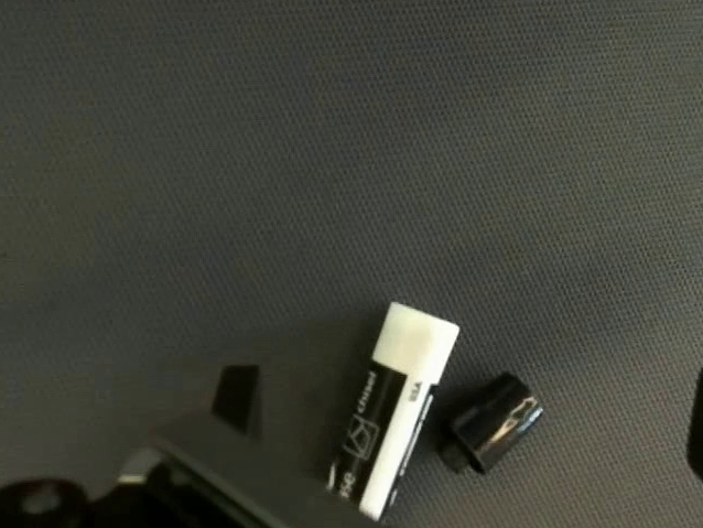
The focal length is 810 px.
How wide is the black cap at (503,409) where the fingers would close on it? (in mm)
17 millimeters

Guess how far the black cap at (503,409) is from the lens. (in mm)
224 millimeters

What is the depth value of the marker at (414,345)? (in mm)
214 millimeters

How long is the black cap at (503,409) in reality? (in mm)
31 millimeters

